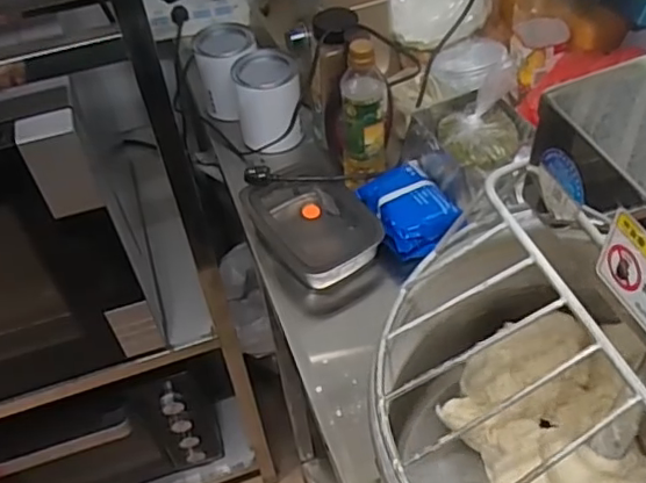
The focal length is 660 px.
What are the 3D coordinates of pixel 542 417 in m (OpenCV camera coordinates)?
(0.181, 0.145, 0.544)

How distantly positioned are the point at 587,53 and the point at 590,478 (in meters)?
0.674

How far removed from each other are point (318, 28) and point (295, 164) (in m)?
0.205

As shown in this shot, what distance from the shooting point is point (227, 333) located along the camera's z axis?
3.491 feet

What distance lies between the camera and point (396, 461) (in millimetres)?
359

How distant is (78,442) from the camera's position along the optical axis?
112.0cm

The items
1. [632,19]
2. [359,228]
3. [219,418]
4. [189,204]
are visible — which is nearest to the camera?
[632,19]

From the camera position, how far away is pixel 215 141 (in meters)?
1.050

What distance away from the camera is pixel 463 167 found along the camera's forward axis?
2.804 feet

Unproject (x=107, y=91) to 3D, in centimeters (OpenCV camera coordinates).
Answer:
(-41.0, -28.6, 125.4)

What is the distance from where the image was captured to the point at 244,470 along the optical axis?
1.390 metres

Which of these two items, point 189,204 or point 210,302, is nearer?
point 189,204

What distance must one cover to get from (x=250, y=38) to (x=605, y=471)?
82.1 cm

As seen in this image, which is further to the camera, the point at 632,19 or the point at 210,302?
the point at 210,302

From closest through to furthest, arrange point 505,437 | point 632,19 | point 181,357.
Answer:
point 505,437 < point 632,19 < point 181,357

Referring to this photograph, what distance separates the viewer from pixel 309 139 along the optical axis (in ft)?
3.441

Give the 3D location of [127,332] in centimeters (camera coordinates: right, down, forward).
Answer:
(-28.6, 13.3, 96.2)

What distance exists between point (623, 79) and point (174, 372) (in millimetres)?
962

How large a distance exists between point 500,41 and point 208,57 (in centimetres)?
47.1

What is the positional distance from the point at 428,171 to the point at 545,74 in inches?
8.90

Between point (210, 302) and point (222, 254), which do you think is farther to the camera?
point (222, 254)

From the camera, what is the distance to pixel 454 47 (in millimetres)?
1031

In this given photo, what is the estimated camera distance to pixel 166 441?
4.119 feet
